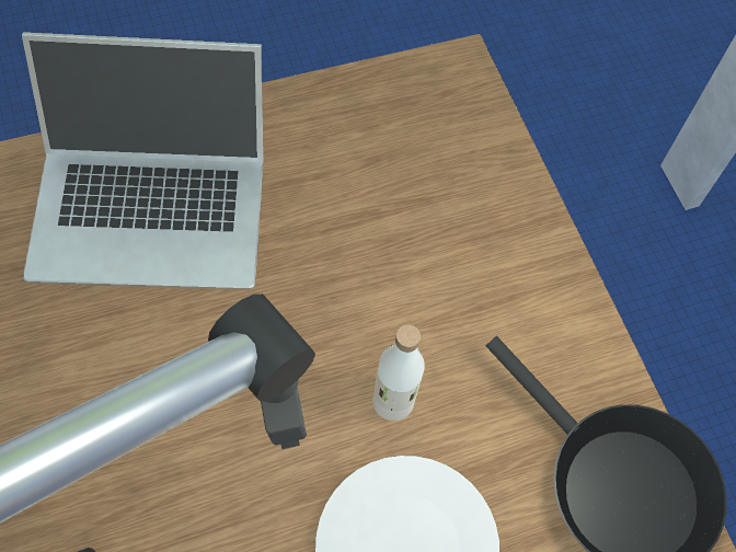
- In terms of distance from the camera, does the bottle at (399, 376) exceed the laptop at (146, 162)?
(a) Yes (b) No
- (b)
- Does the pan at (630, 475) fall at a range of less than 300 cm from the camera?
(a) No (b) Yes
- (b)
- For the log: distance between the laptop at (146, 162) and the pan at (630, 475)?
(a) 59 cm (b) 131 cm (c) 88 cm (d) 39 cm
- (c)
